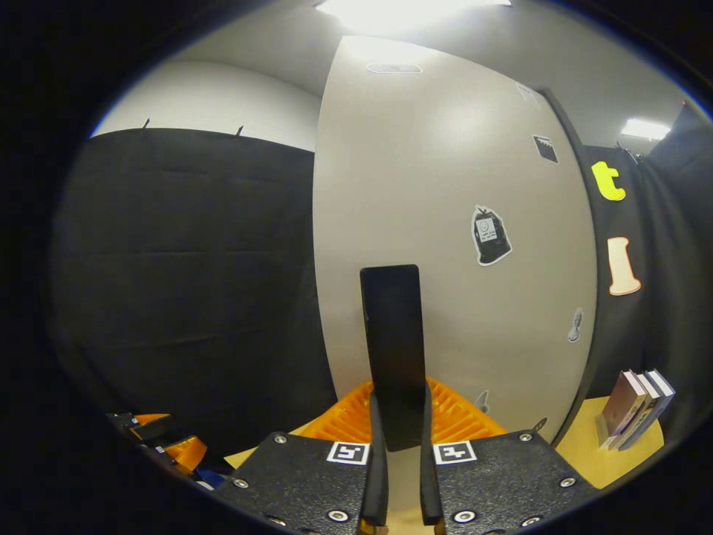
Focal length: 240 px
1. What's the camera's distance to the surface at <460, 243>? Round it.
16 cm.
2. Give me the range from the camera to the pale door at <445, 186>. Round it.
16 cm.
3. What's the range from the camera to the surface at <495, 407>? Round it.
16 cm.
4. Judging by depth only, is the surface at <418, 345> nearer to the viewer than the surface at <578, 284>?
Yes.
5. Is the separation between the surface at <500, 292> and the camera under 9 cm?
No.
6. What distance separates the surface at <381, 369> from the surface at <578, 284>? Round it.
23 cm.
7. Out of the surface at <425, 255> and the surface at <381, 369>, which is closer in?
The surface at <381, 369>.
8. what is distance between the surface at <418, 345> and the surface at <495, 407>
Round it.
15 cm.
